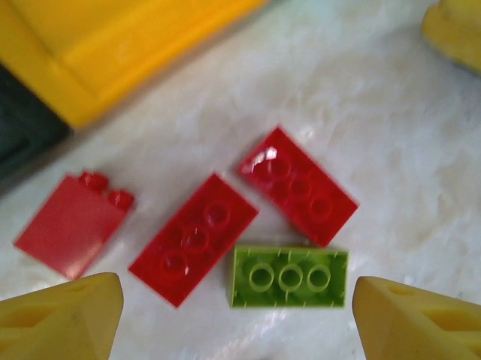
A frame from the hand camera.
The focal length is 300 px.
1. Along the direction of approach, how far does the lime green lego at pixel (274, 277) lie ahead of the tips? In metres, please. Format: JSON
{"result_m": 0.050}
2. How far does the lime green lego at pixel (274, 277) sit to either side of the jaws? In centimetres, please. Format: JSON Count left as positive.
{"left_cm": -2.0}
